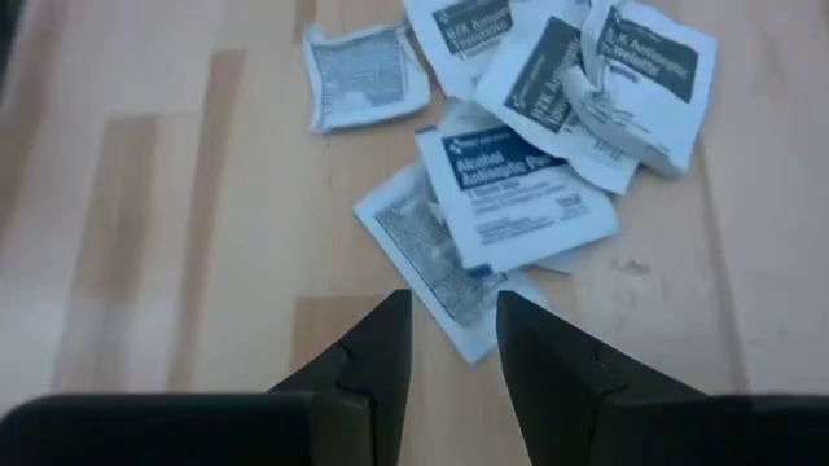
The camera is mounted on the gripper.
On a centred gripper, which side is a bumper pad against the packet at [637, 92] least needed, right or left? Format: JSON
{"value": "left"}

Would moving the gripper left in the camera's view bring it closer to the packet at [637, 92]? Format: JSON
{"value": "no"}

